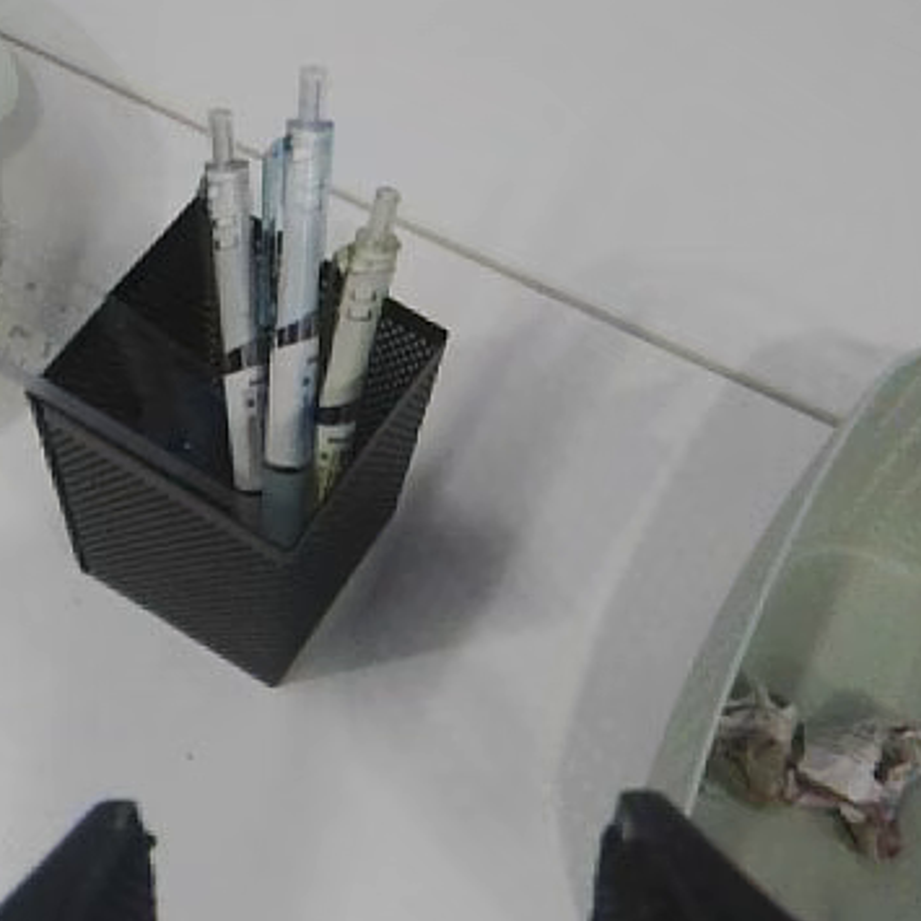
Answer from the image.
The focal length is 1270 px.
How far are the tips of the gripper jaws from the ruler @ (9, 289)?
7.4 inches
